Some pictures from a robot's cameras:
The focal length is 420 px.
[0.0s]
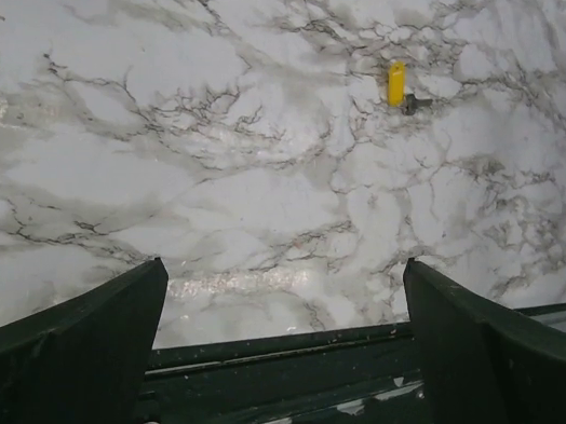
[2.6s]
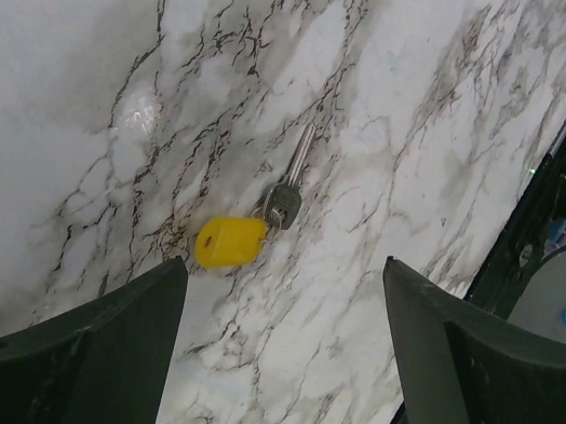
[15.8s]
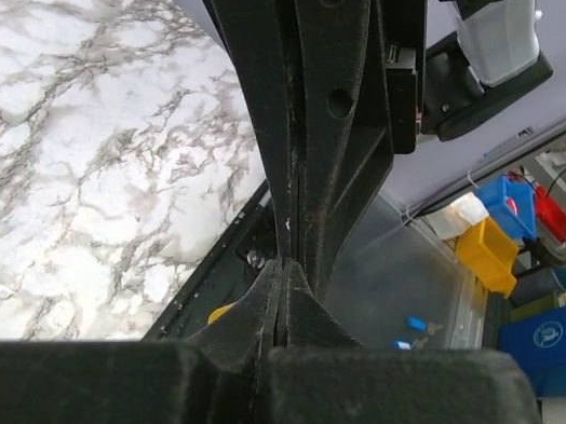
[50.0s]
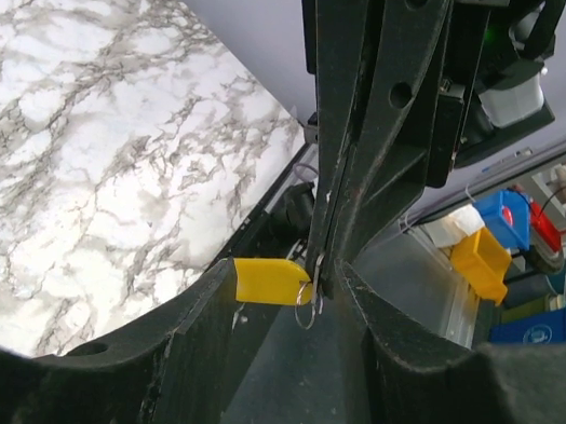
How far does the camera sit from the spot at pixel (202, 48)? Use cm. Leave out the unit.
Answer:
84.4
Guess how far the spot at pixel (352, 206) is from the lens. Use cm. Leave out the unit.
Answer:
15.9
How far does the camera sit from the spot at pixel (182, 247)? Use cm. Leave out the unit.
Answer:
65.9
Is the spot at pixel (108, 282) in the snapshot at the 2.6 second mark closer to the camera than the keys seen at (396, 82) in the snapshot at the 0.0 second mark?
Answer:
yep
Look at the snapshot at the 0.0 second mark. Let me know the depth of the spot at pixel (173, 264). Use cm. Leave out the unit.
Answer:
36.0
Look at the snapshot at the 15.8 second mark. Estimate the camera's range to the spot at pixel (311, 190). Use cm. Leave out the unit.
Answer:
14.8
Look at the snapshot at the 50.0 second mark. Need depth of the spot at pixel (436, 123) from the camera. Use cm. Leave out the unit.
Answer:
18.3
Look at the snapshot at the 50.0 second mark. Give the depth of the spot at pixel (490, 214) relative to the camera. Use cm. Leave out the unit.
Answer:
107.2
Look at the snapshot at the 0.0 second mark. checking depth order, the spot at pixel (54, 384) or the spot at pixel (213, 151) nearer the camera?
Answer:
spot at pixel (54, 384)
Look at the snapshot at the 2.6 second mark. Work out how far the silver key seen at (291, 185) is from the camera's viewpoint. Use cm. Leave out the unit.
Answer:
20.7
